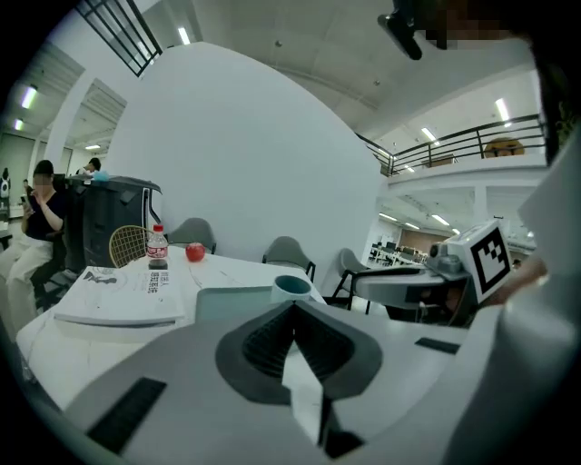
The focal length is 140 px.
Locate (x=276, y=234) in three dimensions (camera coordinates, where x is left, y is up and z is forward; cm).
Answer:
(15.7, -2.0, 145.0)

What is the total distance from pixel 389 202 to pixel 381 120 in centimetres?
315.4

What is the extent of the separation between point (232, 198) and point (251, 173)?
318 millimetres

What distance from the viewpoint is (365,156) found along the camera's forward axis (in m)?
1.529

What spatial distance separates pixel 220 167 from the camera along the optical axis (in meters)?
1.243

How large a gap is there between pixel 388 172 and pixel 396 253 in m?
3.946

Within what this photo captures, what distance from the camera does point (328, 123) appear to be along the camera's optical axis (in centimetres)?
137.7

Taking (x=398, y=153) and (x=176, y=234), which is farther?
(x=398, y=153)

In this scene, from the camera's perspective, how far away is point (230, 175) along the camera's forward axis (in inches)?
50.27

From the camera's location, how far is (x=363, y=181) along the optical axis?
5.142 feet

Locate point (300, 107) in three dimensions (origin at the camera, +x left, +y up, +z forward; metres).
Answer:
(-0.115, 1.485, 1.287)

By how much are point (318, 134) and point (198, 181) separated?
1418 mm

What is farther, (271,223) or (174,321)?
(271,223)

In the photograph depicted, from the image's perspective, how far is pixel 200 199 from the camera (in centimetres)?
124.6

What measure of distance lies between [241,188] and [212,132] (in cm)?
73.4

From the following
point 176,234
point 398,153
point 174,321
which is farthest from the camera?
point 398,153

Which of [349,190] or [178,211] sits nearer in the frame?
[178,211]

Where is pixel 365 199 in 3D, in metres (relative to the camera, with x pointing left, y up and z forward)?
(-0.949, 0.431, 1.607)

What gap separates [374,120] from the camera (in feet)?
12.943

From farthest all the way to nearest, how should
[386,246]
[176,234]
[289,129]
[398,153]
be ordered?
[386,246] → [398,153] → [289,129] → [176,234]

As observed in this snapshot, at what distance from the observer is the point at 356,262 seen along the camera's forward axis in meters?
1.609

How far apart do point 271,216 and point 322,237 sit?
0.625m

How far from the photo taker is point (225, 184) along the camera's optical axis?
1281mm
